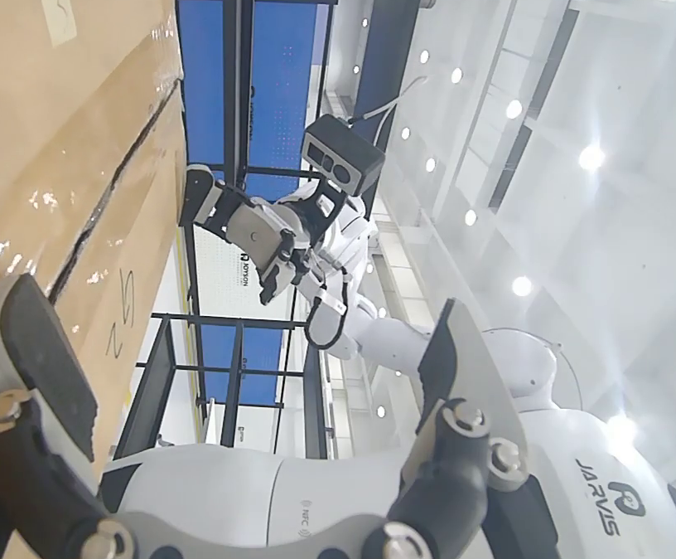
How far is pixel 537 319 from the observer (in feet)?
16.955

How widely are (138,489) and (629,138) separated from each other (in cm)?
498.7

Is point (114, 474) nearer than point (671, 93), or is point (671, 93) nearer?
point (114, 474)

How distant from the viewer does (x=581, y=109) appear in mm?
4524

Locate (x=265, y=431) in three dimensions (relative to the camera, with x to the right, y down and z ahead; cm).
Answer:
(-77.5, 166.5, 424.3)

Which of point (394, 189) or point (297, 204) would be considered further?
point (394, 189)

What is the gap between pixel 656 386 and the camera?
423.2cm

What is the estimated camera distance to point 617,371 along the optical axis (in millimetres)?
4525

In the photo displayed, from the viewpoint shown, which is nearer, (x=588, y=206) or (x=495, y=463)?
(x=495, y=463)

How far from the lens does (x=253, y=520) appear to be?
414 mm

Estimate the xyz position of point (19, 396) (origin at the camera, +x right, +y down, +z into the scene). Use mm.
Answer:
(-62, 23, 66)

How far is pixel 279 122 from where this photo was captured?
2.851m

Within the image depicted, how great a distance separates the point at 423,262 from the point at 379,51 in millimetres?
5617

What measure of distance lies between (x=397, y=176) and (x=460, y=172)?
1089mm

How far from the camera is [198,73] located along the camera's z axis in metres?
2.514

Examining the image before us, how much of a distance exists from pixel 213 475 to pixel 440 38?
676.5 centimetres

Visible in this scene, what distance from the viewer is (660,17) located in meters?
3.738
